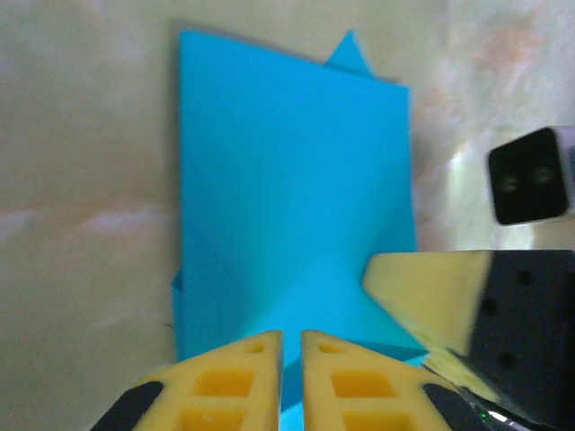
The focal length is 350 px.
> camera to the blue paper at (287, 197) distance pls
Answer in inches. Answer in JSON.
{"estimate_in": 4.2}
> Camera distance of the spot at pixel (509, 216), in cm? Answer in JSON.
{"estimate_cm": 17.3}
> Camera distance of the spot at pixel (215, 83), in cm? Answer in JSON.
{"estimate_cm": 8.3}
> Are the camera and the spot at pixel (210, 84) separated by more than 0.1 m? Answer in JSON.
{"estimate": false}
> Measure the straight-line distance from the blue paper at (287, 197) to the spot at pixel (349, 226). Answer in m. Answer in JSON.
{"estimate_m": 0.032}
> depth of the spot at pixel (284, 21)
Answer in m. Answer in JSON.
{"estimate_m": 0.094}
